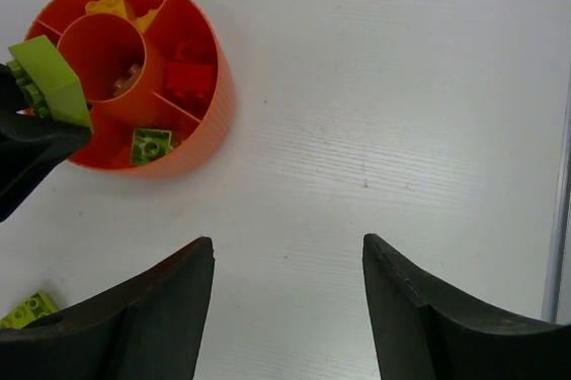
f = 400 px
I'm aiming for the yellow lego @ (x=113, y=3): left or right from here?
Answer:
left
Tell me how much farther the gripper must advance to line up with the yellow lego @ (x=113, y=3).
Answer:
226 millimetres
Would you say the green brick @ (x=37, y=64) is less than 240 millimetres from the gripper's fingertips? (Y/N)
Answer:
Y
